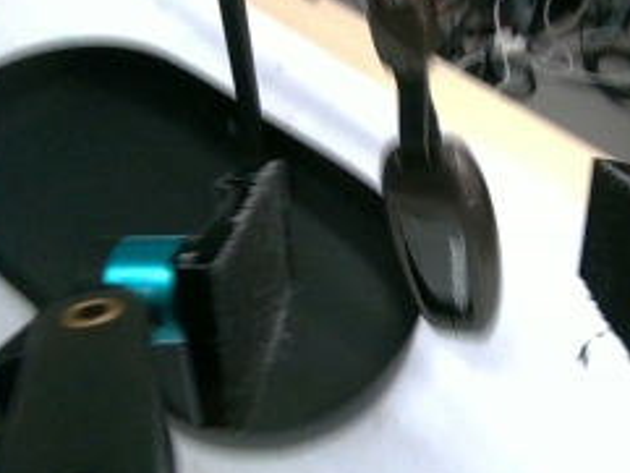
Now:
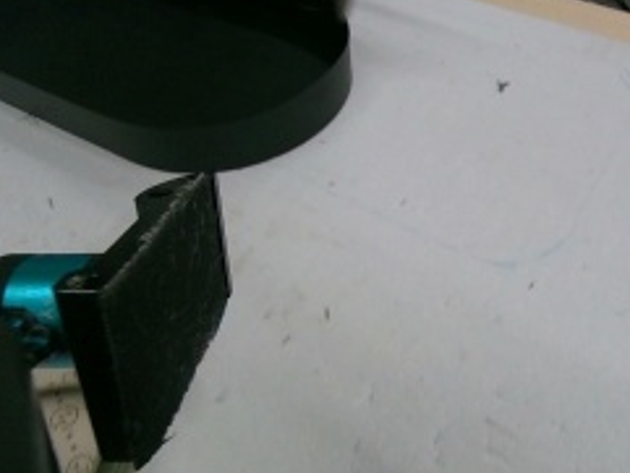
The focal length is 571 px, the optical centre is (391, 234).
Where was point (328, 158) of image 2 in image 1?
[380, 451]
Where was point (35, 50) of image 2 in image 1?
[47, 202]
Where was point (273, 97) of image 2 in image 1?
[322, 341]
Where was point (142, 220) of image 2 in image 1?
on the gripper
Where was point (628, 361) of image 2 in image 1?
out of view
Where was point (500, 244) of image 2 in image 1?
out of view
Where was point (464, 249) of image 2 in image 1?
out of view
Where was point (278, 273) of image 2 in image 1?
out of view
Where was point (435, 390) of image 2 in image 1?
out of view
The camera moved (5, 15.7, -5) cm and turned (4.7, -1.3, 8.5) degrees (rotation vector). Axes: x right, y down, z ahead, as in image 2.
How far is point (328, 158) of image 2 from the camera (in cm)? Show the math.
In image 1: (380, 451)
Lens distortion: small
Corrected for the turn = (380, 451) rotated by (-4.7, 1.3, -8.5) degrees = (430, 505)
Disparity in y = 505 - 158 = 347 px
Pixels from centre = 505 - 234 = 271 px
Depth = (focal length * move down - pixels from centre * move ahead) / disparity = (571 * 15.7 - 271 * (-5)) / 347 = (8964.7 - (-1355)) / 347 = 10319.7 / 347 = 29.7 cm
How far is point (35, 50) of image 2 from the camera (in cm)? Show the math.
In image 1: (47, 202)
Lens distortion: small
Corrected for the turn = (47, 202) rotated by (-4.7, 1.3, -8.5) degrees = (66, 299)
Disparity in y = 299 - 50 = 249 px
Pixels from centre = 299 - 234 = 65 px
Depth = (focal length * move down - pixels from centre * move ahead) / disparity = (571 * 15.7 - 65 * (-5)) / 249 = (8964.7 - (-325)) / 249 = 9289.7 / 249 = 37.3 cm
